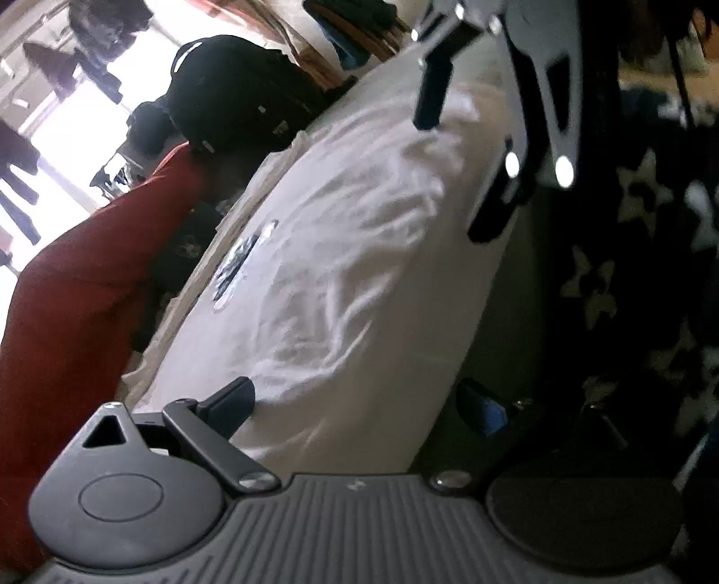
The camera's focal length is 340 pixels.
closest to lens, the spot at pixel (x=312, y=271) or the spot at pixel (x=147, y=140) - The spot at pixel (x=312, y=271)
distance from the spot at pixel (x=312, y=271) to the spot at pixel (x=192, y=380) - 13.2cm
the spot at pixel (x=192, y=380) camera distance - 23.2cm
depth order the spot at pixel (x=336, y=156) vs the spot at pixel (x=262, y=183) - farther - The spot at pixel (x=262, y=183)
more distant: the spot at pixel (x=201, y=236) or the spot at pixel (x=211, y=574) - The spot at pixel (x=201, y=236)
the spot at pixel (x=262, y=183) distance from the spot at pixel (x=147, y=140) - 174.4cm
